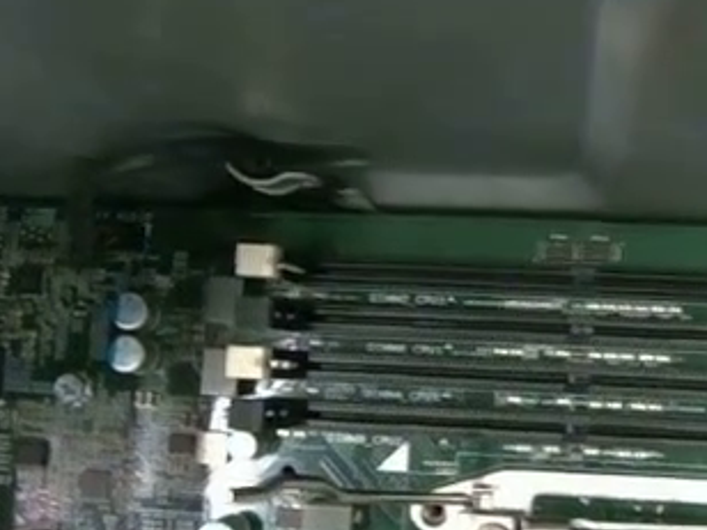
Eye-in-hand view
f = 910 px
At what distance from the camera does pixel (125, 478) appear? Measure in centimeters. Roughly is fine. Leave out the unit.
21
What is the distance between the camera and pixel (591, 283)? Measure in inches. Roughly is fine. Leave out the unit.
7
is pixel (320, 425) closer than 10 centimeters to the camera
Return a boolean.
False
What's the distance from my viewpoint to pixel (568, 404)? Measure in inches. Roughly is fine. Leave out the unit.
7
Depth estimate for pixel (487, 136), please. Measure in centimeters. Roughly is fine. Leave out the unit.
14
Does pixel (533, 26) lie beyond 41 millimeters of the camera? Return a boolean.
True
